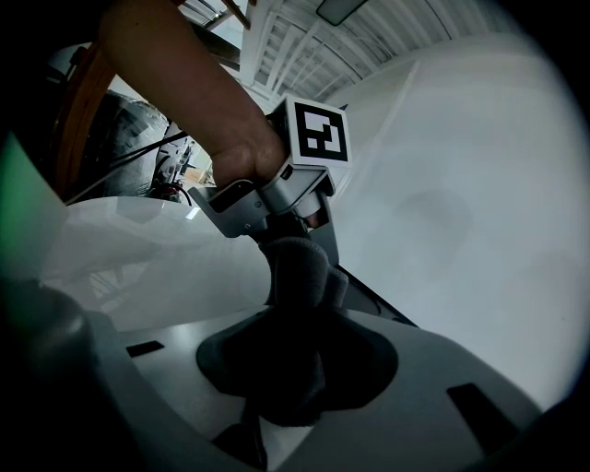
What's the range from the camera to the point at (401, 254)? 29.9 cm
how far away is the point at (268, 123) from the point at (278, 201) 7.2 cm
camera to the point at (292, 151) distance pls 9.9 cm
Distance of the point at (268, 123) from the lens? 10.2 cm
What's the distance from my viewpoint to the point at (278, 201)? 11.3 cm
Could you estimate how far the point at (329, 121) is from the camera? 10.8 cm
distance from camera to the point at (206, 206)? 10.9 cm
